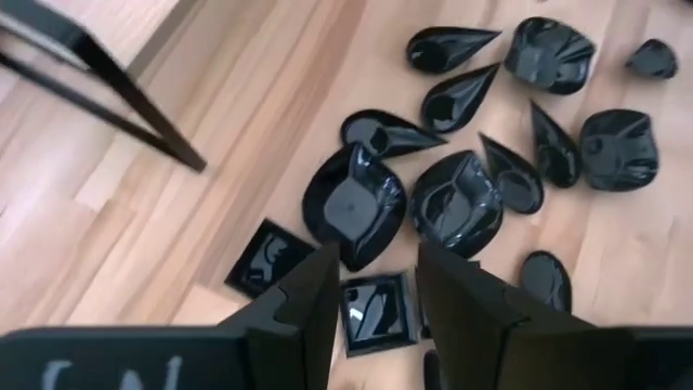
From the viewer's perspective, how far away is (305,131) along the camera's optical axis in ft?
1.071

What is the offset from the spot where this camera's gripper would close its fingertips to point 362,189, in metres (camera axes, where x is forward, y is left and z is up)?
(0.193, -0.001, 0.027)

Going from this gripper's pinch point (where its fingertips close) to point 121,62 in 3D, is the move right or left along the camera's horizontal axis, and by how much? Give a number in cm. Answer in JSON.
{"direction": "left", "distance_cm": 11.8}

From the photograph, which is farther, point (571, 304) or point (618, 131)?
point (618, 131)

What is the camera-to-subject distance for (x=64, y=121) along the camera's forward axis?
0.294 m

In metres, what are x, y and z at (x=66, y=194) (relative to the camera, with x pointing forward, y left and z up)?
(0.285, 0.232, 0.003)

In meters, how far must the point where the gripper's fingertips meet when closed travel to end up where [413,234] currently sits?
0.221

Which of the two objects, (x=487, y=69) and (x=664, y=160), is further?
(x=664, y=160)

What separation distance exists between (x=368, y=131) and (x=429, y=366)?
21.0cm

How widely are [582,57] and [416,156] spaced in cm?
20.8

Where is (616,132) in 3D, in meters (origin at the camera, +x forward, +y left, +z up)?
(0.356, -0.274, 0.067)

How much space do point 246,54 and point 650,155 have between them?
41.5 cm

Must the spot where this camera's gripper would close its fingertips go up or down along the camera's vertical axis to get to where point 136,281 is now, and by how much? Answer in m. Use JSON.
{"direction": "down", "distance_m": 0.048}

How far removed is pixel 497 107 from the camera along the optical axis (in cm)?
36.3

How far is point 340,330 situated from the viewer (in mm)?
300

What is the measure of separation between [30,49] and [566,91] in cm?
50.0

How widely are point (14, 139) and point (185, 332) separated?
0.365 meters

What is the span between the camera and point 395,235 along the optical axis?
0.322 m

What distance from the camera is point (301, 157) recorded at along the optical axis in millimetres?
322

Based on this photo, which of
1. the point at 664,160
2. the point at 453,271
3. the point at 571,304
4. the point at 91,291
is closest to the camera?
the point at 453,271

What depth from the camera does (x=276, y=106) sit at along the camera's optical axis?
1.070ft

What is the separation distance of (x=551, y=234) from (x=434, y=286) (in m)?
0.317

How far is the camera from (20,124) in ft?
0.946

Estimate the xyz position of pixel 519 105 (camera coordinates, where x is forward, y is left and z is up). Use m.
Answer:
(0.368, -0.179, 0.098)

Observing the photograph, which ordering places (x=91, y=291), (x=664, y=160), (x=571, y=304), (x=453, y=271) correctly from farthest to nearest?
(x=664, y=160) → (x=571, y=304) → (x=91, y=291) → (x=453, y=271)

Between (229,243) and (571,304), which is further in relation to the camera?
(571,304)

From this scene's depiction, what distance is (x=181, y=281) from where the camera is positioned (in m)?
0.288
